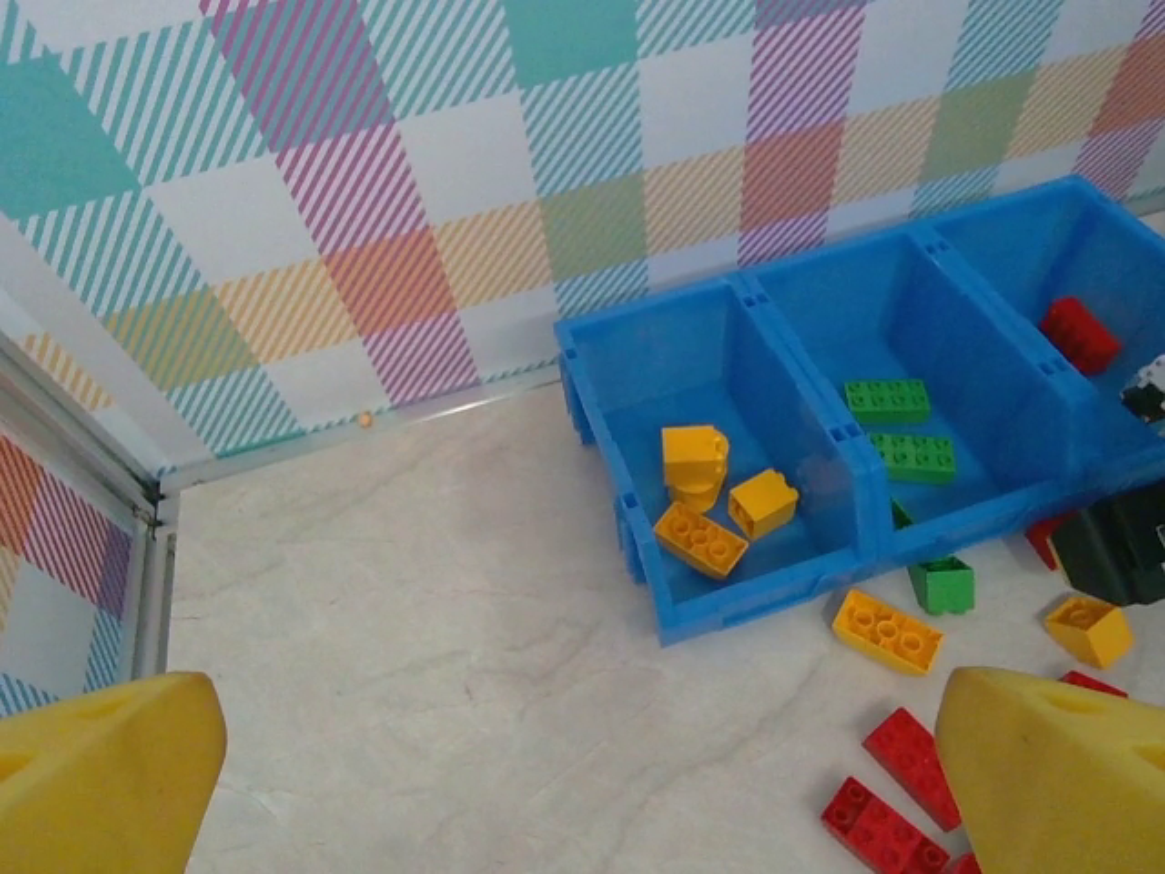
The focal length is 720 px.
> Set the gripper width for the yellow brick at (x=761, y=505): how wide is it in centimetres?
Something like 4.8 centimetres.
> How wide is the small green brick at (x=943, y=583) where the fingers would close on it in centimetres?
Around 3.6 centimetres, I'd say.
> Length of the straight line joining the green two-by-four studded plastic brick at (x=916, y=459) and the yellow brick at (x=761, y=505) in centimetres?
About 13.2 centimetres apart.
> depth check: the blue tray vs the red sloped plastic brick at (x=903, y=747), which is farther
It's the blue tray.
